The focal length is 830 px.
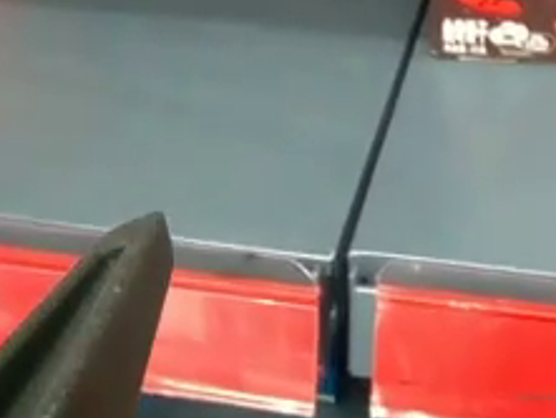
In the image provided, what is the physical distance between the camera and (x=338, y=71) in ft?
0.978

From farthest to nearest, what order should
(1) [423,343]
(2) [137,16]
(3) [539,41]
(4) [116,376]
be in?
(2) [137,16] > (3) [539,41] > (1) [423,343] > (4) [116,376]

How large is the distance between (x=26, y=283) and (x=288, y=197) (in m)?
0.080

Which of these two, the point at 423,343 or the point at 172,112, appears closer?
the point at 423,343

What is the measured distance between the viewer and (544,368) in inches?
8.24

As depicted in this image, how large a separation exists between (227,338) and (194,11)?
0.158 meters

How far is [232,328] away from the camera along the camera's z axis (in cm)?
23.7

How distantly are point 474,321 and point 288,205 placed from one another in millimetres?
67

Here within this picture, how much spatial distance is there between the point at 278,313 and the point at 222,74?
0.362 ft

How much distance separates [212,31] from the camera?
33.2 cm

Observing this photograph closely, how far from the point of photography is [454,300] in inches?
8.40

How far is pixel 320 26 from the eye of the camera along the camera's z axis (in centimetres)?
32.3

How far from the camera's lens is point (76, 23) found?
351mm

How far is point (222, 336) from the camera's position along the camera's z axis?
23.9 centimetres

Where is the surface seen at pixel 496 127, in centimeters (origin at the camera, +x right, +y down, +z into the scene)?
(7.1, -2.7, 26.0)

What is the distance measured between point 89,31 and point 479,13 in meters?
0.154

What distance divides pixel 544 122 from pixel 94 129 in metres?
0.148

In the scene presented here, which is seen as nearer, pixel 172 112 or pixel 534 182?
pixel 534 182

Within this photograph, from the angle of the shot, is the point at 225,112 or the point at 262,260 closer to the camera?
the point at 262,260

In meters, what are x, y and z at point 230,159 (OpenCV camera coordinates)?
(-0.014, -0.015, 0.268)

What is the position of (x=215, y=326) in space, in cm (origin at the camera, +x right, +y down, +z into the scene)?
(-1.7, 3.3, 23.8)

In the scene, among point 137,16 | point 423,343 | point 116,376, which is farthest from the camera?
point 137,16

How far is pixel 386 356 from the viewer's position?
0.223 metres
